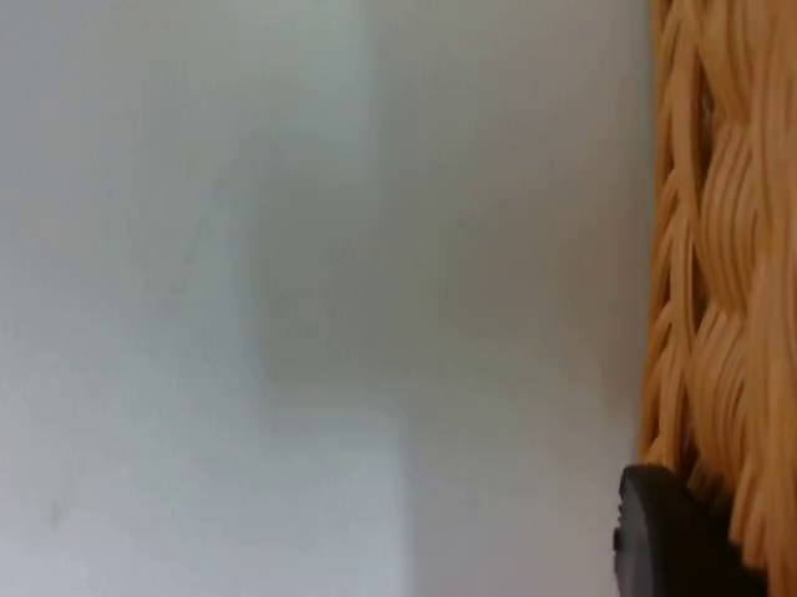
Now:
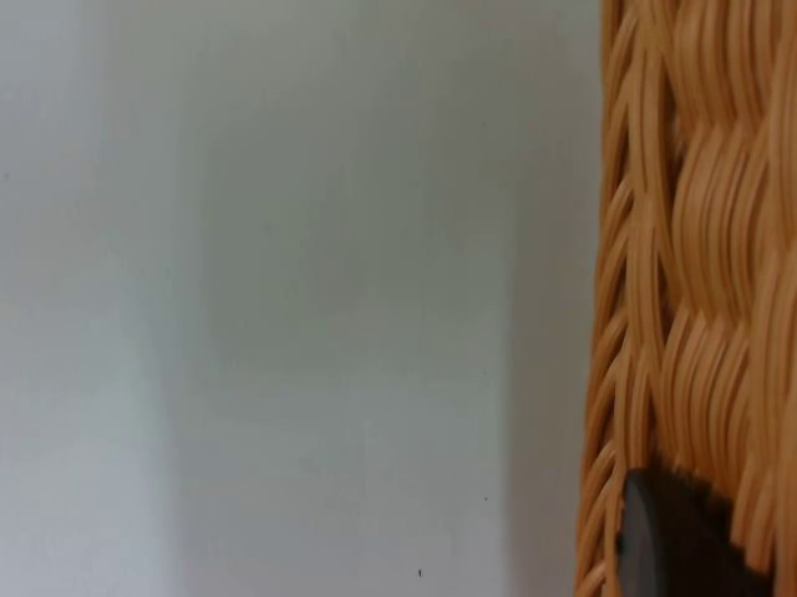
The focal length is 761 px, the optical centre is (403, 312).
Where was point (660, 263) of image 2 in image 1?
moved
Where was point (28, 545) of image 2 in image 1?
out of view
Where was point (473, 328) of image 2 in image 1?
out of view
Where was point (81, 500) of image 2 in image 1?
out of view
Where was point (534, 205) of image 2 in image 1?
out of view
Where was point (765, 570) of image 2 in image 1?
on the gripper
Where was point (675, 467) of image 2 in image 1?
moved
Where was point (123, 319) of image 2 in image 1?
out of view
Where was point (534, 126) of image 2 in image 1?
out of view
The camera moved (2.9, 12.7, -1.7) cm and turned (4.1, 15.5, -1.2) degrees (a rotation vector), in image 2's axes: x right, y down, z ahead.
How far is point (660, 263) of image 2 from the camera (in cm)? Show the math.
Same point in image 1: it moved, so can't triangulate
Estimated depth ≈ 13.9 cm
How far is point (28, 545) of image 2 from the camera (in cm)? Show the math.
Same point in image 1: out of view, so can't triangulate
Estimated depth ≈ 17.8 cm
